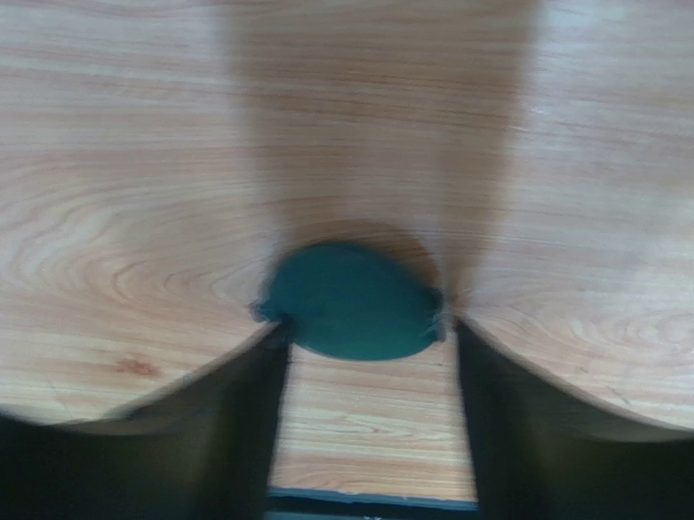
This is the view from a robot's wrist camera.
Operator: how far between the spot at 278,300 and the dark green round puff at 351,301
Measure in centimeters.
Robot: 2 centimeters
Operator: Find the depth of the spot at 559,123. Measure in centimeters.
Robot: 10 centimeters
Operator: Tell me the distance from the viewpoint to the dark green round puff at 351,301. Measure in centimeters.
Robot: 14 centimeters
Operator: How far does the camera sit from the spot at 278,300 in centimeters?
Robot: 14 centimeters
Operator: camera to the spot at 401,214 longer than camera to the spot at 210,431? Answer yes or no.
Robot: yes
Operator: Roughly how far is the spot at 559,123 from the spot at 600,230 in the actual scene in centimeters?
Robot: 4 centimeters
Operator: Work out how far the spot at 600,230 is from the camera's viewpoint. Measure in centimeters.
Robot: 12 centimeters
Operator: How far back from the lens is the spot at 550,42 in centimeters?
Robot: 9 centimeters
